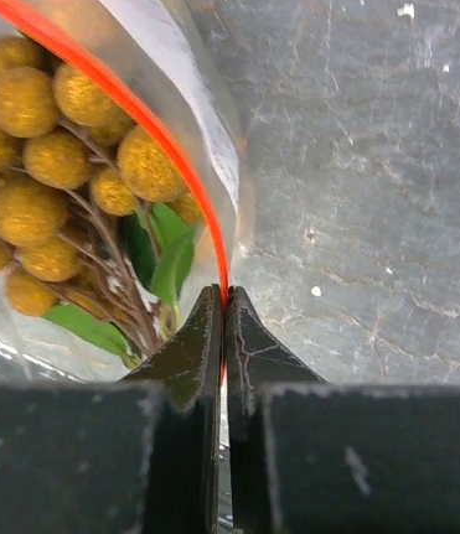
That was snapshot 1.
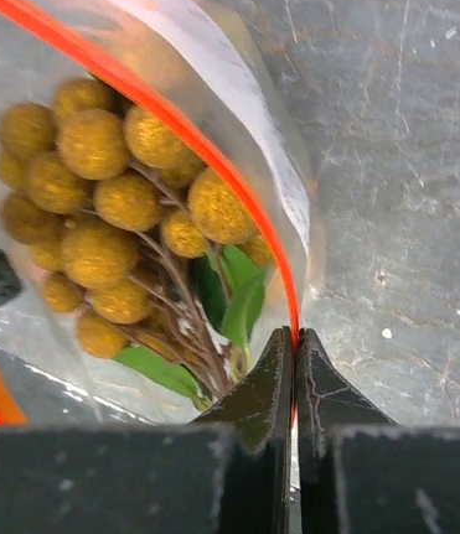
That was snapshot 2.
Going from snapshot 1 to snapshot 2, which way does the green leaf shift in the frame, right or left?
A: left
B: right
B
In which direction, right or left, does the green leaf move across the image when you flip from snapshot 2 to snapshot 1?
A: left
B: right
A
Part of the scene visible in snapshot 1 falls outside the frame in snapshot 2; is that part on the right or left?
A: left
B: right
B
